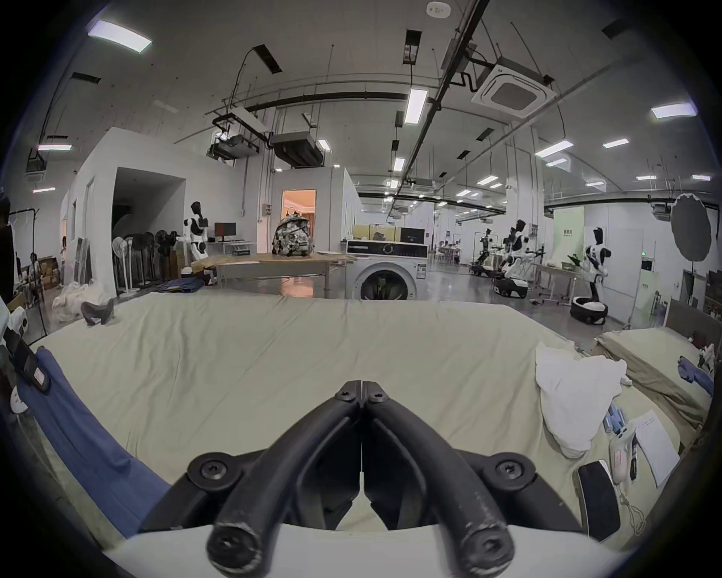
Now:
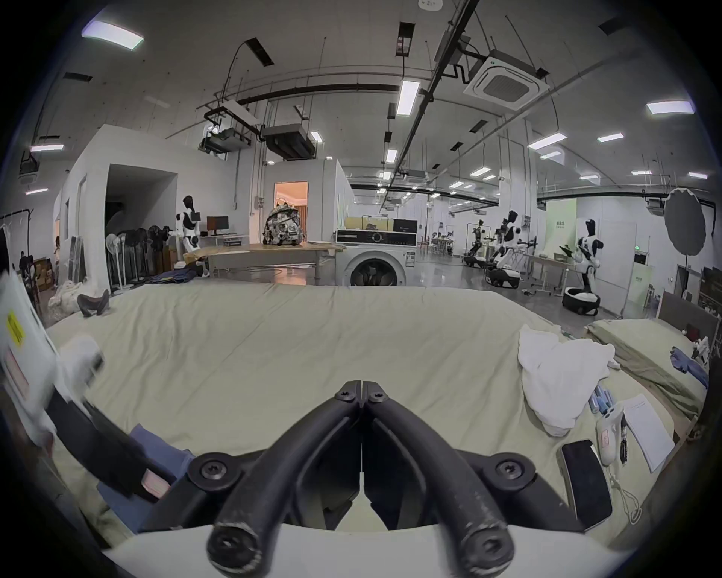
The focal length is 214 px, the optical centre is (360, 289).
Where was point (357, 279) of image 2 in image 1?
[366, 290]
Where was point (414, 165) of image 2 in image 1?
[421, 174]
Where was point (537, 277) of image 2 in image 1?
[544, 286]
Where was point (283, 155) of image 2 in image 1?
[291, 163]
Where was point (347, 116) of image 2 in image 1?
[354, 124]
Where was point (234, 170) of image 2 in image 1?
[242, 176]
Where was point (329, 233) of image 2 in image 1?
[337, 241]
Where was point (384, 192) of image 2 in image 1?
[391, 200]
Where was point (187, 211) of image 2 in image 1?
[195, 217]
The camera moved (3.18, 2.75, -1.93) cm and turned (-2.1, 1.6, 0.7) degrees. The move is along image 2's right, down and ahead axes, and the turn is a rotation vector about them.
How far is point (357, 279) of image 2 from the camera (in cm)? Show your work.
In image 1: (366, 290)
Lens distortion: small
Without the rotation = (366, 290) rotated by (2.1, -1.6, -0.7) degrees = (360, 282)
Parallax in x = 360 - 357 = 3 px, too small to triangulate
Depth ≈ 161.7 cm
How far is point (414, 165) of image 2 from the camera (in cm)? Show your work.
In image 1: (421, 174)
Lens distortion: too large to triangulate
Depth ≈ 744.3 cm
